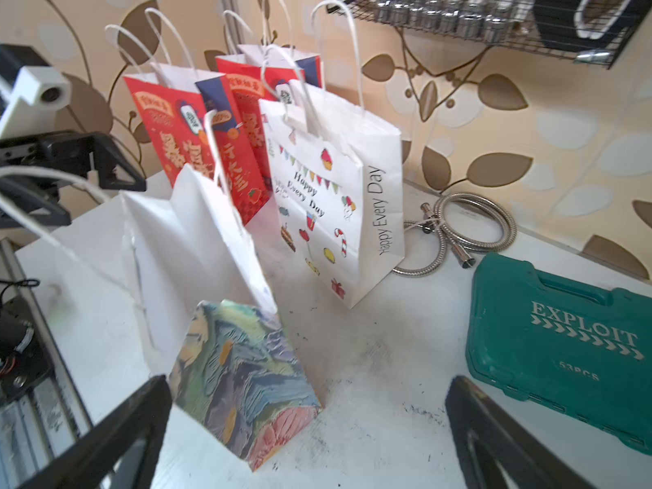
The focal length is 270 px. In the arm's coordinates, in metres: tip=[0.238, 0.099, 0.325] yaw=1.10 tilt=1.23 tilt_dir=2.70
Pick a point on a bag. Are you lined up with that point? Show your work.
Bag: at (335, 148)
Where the gripper would land if it went straight down: (330, 484)
Offset right in the image ≈ 0.022 m
Offset up in the image ≈ 0.231 m
Image right, in the arm's axes = (cos(yaw), sin(yaw)) = (cos(1.10), sin(1.10)) = (0.454, 0.891)
Image up, in the arm's axes = (-sin(yaw), cos(yaw)) = (-0.891, 0.454)
Move = offset right × image right + offset up × image up = 0.022 × (0.454, 0.891) + 0.231 × (-0.891, 0.454) = (-0.196, 0.124) m
Target = tip + move = (0.238, 0.099) + (-0.196, 0.124) = (0.042, 0.223) m
Distance to move = √((-0.196)² + 0.124²) = 0.232 m
Lined up (within 0.02 m)? 0.232 ≥ 0.02, so no
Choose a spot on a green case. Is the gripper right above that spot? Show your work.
Green case: at (576, 347)
Where the gripper would land if it went straight down: (330, 484)
Offset right in the image ≈ 0.316 m
Offset up in the image ≈ 0.120 m
Image right, in the arm's axes = (cos(yaw), sin(yaw)) = (cos(1.10), sin(1.10)) = (0.454, 0.891)
Image up, in the arm's axes = (-sin(yaw), cos(yaw)) = (-0.891, 0.454)
Move = offset right × image right + offset up × image up = 0.316 × (0.454, 0.891) + 0.120 × (-0.891, 0.454) = (0.037, 0.336) m
Target = tip + move = (0.238, 0.099) + (0.037, 0.336) = (0.275, 0.435) m
Distance to move = √(0.037² + 0.336²) = 0.338 m
Lined up (within 0.02 m)? 0.338 ≥ 0.02, so no
